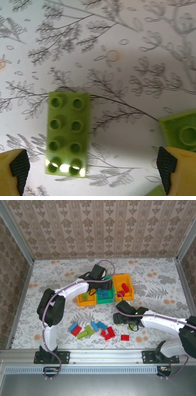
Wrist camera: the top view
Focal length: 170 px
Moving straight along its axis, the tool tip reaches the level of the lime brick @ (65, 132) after 3.1 cm.
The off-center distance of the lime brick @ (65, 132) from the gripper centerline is 1.9 cm left.
